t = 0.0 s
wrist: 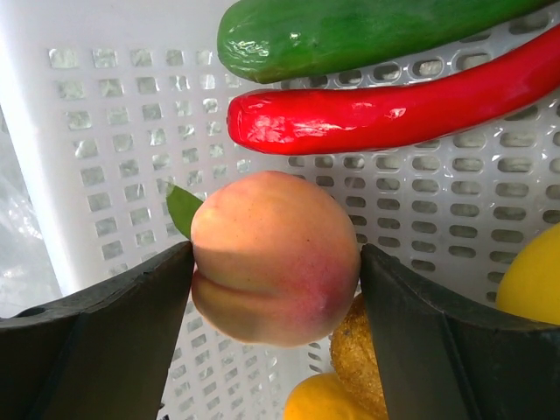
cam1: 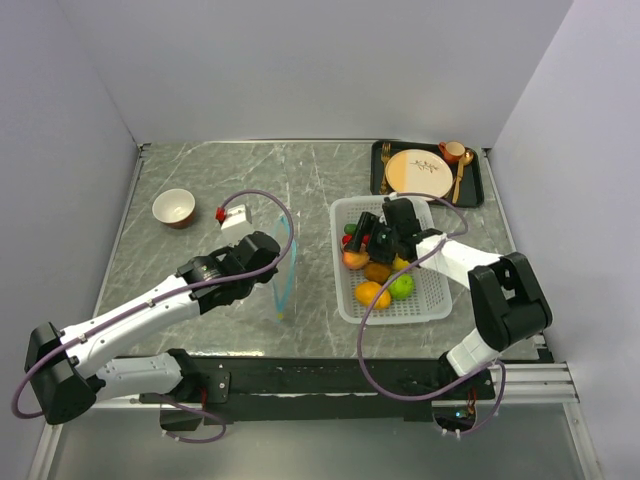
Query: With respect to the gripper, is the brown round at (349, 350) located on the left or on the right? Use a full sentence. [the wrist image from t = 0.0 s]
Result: Relative to the end effector, the brown round at (349, 350) falls on the right.
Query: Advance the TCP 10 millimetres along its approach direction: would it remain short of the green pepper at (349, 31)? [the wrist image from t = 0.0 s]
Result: yep
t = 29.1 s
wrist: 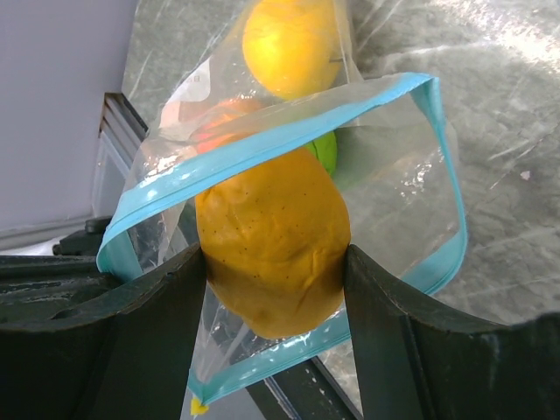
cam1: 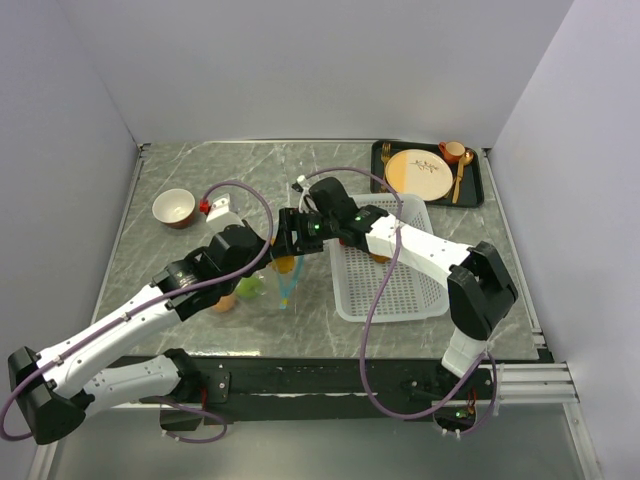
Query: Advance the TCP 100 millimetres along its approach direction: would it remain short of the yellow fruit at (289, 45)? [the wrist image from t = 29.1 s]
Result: yep
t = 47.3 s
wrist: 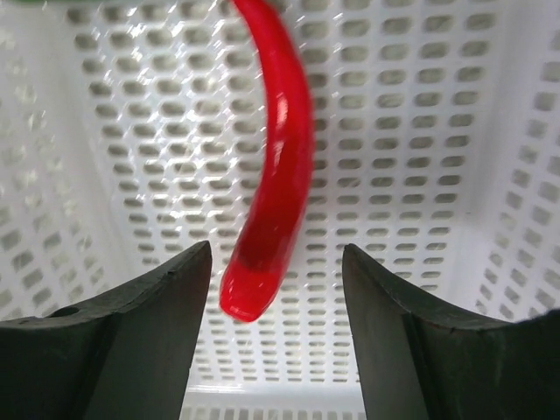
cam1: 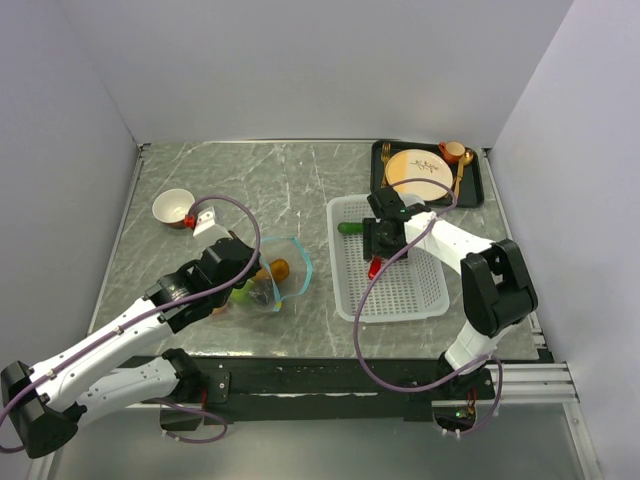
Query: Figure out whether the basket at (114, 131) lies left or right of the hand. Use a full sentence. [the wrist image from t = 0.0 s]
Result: To grasp the basket at (114, 131), the jaws have to slide left.
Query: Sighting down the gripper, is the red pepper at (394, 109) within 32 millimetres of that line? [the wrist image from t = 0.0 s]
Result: nope
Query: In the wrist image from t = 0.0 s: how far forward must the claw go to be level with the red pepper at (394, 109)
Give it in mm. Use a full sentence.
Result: The along-axis distance from the fingertips to the red pepper at (394, 109) works out to 20 millimetres.
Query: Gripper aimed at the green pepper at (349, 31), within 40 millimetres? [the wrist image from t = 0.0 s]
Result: nope
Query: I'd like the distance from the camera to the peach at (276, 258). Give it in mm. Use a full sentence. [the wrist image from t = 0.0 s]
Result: From where the picture was taken, the peach at (276, 258) is about 120 millimetres away.
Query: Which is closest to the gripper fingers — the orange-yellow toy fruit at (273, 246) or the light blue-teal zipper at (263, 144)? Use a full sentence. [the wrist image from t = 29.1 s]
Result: The jaws are nearer to one of the orange-yellow toy fruit at (273, 246) and the light blue-teal zipper at (263, 144), namely the orange-yellow toy fruit.
